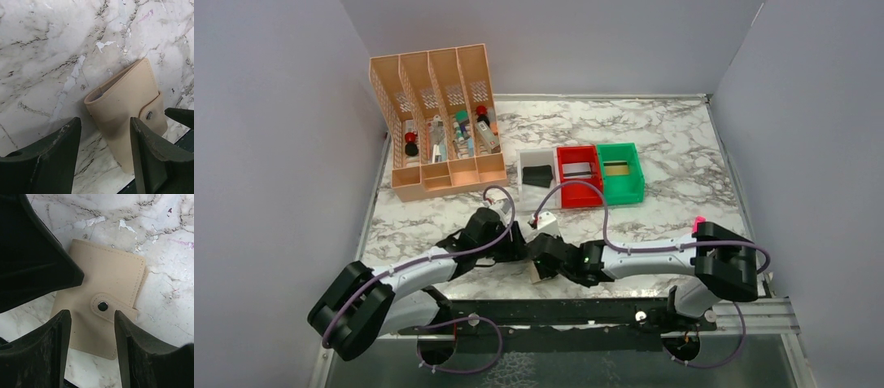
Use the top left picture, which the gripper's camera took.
How far is the card holder at 124,100 from where the picture was taken? No need to be exact. Spell it out.
=> fifteen centimetres
What depth would a depth sensor at the camera report for the point at 165,39? No need to be exact. Spell it out.
=> nineteen centimetres
Which lies at a shorter distance from the camera: the point at 30,159 or the point at 164,126?
=> the point at 30,159
depth of the point at 135,72
No need to be exact. Spell it out.
=> fifteen centimetres
Estimate depth: the point at 64,136. No need to be exact. Spell it out.
=> ten centimetres
The point at 119,87 or the point at 167,74: which one is farther away from the camera?
=> the point at 167,74
